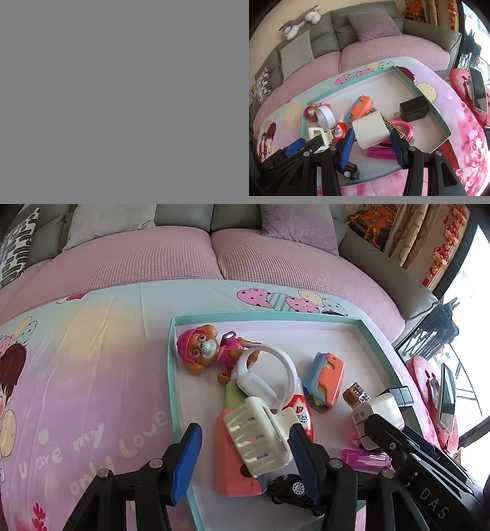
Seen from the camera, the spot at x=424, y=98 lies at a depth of 15.0 centimeters.
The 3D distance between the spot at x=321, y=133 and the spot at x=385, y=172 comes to 14.2 centimeters.
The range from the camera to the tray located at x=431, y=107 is 15.6 centimeters.
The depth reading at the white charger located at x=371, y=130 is 11.5 centimeters.
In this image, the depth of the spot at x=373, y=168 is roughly 13.7 centimeters.
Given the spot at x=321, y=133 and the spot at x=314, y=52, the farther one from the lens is the spot at x=314, y=52.
